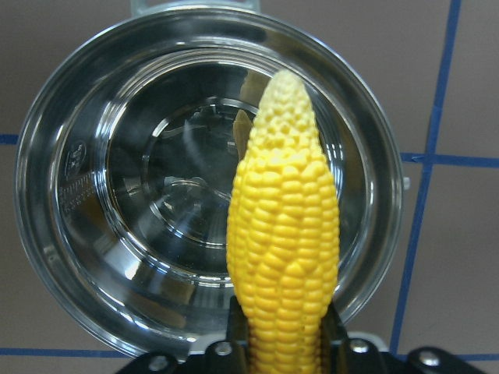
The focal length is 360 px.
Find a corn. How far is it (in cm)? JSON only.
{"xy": [283, 222], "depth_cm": 12.1}
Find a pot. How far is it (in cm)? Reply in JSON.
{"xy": [127, 161], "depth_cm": 30.5}
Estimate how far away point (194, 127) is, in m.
0.31
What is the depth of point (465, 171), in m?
0.36
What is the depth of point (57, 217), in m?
0.24
